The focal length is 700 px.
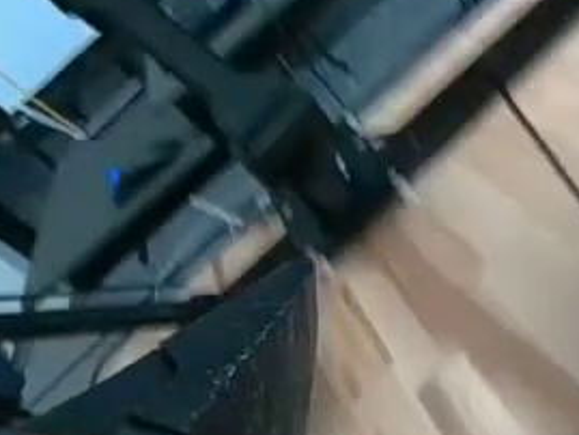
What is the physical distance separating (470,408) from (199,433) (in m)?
0.426

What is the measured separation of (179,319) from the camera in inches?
27.95

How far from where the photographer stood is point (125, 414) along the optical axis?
6.5cm

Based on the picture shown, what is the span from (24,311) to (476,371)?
0.411m

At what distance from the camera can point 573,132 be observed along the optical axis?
0.560m

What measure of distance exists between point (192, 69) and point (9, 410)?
354 mm

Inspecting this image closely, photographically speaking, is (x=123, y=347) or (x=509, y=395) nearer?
(x=509, y=395)

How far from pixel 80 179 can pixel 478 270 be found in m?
0.944

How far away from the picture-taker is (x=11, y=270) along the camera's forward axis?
3.746 m

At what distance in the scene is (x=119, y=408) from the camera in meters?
0.066

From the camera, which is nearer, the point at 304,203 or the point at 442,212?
the point at 442,212

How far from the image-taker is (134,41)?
67.6 centimetres

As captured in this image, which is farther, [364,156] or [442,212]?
[364,156]

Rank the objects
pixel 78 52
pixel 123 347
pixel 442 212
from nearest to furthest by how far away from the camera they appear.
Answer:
1. pixel 442 212
2. pixel 123 347
3. pixel 78 52

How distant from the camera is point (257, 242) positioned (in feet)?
2.669

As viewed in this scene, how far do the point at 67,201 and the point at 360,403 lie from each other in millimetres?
879

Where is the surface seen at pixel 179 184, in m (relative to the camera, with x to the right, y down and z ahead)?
(-0.148, -0.049, 1.024)

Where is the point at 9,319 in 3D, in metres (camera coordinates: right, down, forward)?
(-0.239, 0.087, 0.669)

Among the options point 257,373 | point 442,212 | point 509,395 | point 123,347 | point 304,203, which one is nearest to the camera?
point 257,373

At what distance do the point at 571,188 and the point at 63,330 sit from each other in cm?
46.6

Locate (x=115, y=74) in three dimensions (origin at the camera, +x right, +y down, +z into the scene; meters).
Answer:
(-0.771, -0.656, 3.319)

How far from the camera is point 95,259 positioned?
1.043 metres

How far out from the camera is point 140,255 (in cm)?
106.2
